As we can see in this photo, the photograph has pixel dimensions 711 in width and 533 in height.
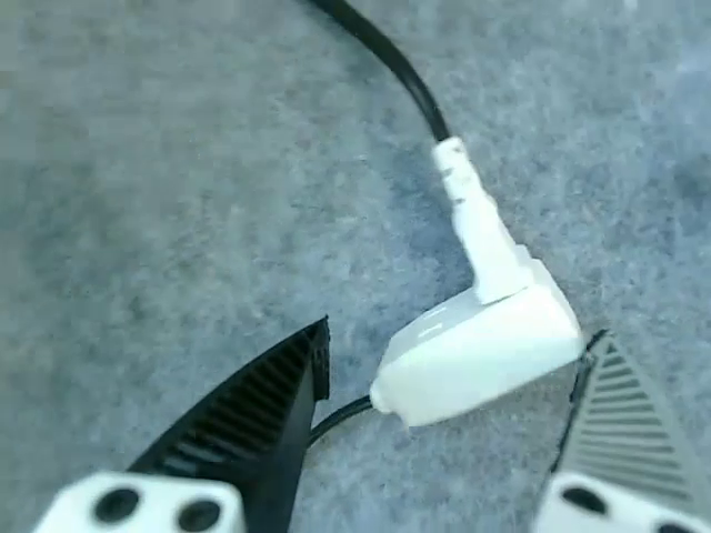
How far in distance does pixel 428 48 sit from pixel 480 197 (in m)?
0.04

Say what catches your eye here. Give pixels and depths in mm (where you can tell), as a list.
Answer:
- black cable (389, 56)
- white two-prong plug (479, 355): 115 mm

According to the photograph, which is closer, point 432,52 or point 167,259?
point 432,52

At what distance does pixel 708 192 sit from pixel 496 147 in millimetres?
53

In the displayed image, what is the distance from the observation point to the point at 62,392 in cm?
18.4

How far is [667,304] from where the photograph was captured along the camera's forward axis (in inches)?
5.32

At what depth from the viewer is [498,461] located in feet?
0.52

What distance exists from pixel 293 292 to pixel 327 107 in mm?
56

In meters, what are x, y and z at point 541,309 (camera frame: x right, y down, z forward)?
(0.041, 0.009, 0.109)

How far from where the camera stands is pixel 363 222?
0.476ft

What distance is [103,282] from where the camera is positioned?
0.17 m

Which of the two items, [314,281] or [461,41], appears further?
[314,281]

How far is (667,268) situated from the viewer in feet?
0.43

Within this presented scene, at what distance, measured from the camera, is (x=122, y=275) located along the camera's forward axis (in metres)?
0.17

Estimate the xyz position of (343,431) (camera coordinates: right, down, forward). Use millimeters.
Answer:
(-4, 53, 165)

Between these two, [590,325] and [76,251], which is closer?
[590,325]

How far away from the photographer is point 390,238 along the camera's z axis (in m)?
0.14

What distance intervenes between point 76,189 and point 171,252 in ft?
0.12
